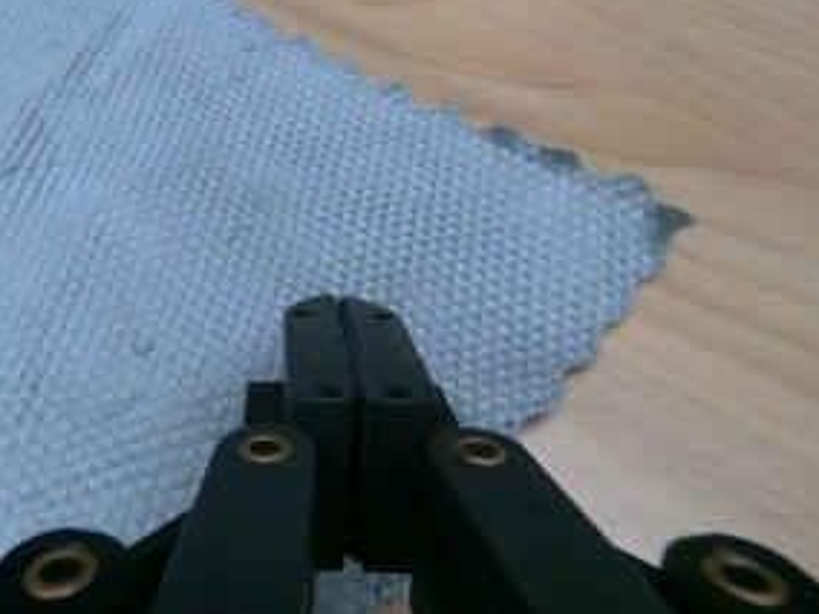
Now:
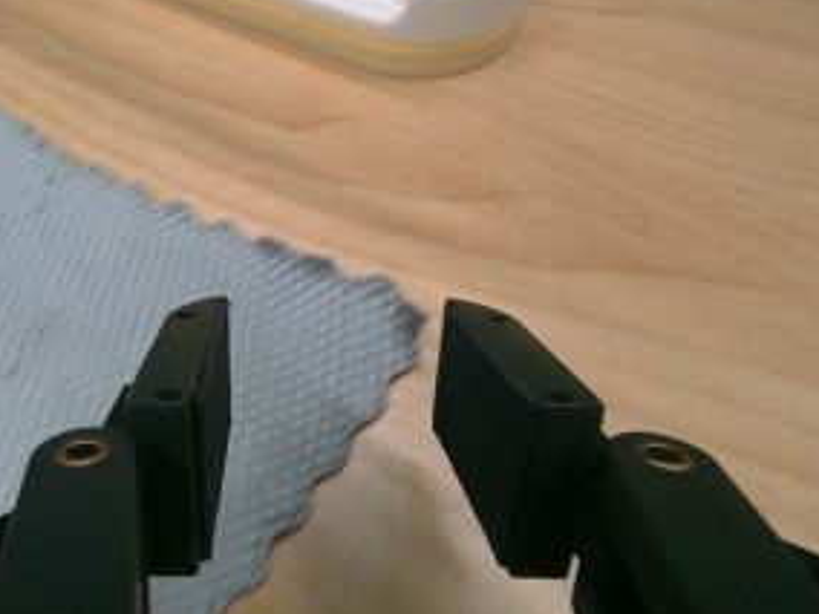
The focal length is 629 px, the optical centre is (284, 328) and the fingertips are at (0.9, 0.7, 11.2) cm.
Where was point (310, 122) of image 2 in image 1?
[387, 0]
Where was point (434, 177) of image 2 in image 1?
[517, 63]
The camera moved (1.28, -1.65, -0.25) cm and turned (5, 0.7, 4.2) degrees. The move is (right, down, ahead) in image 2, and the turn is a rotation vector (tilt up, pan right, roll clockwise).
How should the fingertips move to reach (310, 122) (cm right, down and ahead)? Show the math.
Same point in image 1: (387, 0)
Lens distortion: small
With the camera's turn undone = (387, 0) rotated by (-5, -0.7, -4.2) degrees = (354, 61)
Parallax in y = 61 - 122 = -61 px
Pixels from centre = 61 - 328 = -267 px
Depth = (focal length × move down - pixels from centre × move ahead) / parallax = (629 × (-1.65) - (-267) × (-0.25)) / (-61) = (-1037.85 - 66.75) / (-61) = -1104.6 / (-61) = 18.1 cm
Right of the camera = (x - centre x) × depth / focal length = (310 - 284) × 18.1 / 629 = 0.7 cm
Down from the camera = (y - centre y) × depth / focal length = (122 - 328) × 18.1 / 629 = -5.9 cm
From the fingertips = (right, down, depth) - fingertips = (0.7, -5.9, 18.1) - (0.9, 0.7, 11.2) = (-0.2, -6.6, 6.9) cm
Between the fingers? no
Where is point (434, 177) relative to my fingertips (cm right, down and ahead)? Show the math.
Same point in image 1: (517, 63)
Lens distortion: small
With the camera's turn undone = (517, 63) rotated by (-5, -0.7, -4.2) degrees = (484, 111)
Parallax in y = 111 - 177 = -66 px
Pixels from centre = 111 - 328 = -217 px
Depth = (focal length × move down - pixels from centre × move ahead) / parallax = (629 × (-1.65) - (-217) × (-0.25)) / (-66) = (-1037.85 - 54.25) / (-66) = -1092.1 / (-66) = 16.5 cm
Right of the camera = (x - centre x) × depth / focal length = (434 - 284) × 16.5 / 629 = 3.9 cm
Down from the camera = (y - centre y) × depth / focal length = (177 - 328) × 16.5 / 629 = -4.0 cm
From the fingertips = (right, down, depth) - fingertips = (3.9, -4.0, 16.5) - (0.9, 0.7, 11.2) = (3.0, -4.7, 5.3) cm
Between the fingers? no
